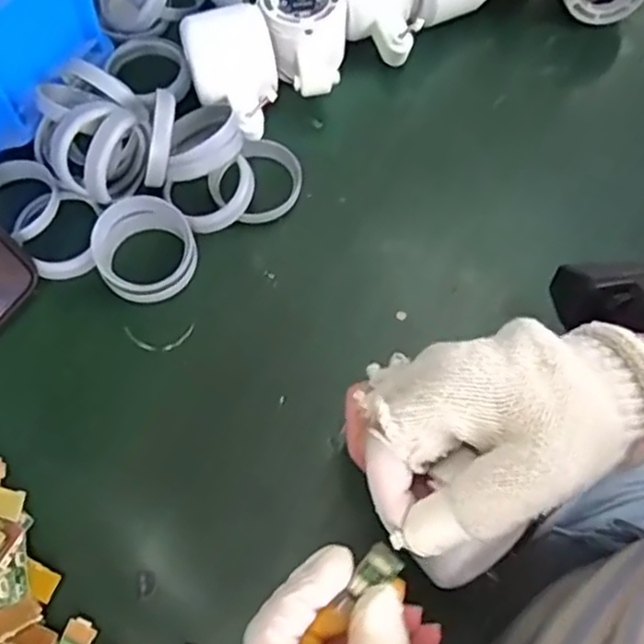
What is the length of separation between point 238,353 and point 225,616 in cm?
14.8

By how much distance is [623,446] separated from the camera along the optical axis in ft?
0.907

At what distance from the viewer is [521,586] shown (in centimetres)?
42.6

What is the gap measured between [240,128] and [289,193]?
5.1cm

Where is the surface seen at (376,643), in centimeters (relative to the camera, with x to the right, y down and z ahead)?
(2.0, 12.1, 25.1)

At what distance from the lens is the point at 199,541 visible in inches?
14.00

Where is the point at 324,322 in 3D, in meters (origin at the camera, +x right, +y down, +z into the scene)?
(0.002, 0.000, 0.419)

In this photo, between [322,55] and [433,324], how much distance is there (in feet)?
0.629

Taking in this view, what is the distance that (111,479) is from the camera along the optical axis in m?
0.372

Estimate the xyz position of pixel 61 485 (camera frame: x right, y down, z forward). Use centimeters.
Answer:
(-14.2, 8.9, 36.9)

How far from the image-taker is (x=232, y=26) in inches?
17.76

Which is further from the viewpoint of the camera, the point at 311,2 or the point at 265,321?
the point at 311,2

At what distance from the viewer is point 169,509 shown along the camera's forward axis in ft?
1.195

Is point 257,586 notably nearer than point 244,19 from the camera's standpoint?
Yes

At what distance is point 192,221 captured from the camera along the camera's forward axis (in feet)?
1.417

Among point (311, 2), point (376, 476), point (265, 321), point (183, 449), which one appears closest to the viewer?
point (376, 476)

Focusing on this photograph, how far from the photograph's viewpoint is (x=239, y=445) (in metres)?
0.383

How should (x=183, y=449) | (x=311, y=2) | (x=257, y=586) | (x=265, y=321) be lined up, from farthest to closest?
(x=311, y=2) → (x=265, y=321) → (x=183, y=449) → (x=257, y=586)

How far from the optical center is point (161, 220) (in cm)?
43.1

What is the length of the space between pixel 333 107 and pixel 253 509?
11.15 inches

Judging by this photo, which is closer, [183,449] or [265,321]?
[183,449]

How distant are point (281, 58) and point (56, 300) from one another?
0.216 m

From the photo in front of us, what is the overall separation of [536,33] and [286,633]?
45.8cm
